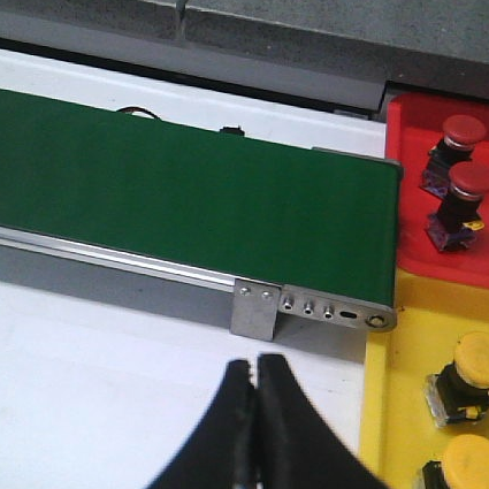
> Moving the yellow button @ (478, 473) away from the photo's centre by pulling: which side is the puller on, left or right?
right
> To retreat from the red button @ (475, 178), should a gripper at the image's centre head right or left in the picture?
left
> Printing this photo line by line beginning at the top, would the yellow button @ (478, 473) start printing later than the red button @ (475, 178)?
yes
